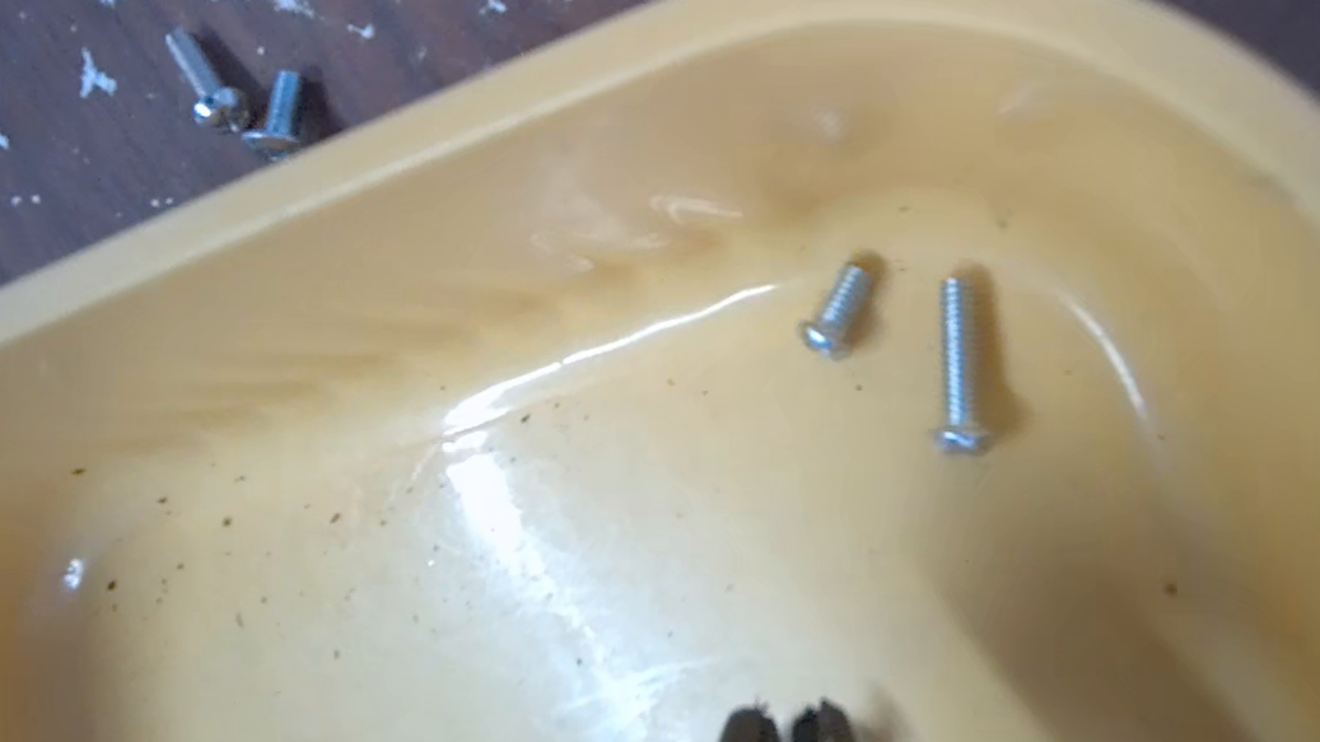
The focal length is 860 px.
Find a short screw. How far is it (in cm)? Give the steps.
Position in the image: (825, 334)
Edges: (815, 350), (871, 274)
Apparent size = √((871 - 815)² + (350 - 274)²) = 94 px
Actual size ≈ 1.3 cm
Depth = focal length × actual size / apparent size = 860 × 1.3 / 94 = 11.9 cm
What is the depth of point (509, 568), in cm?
14.5
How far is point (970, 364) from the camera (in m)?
0.12
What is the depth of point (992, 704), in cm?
12.3
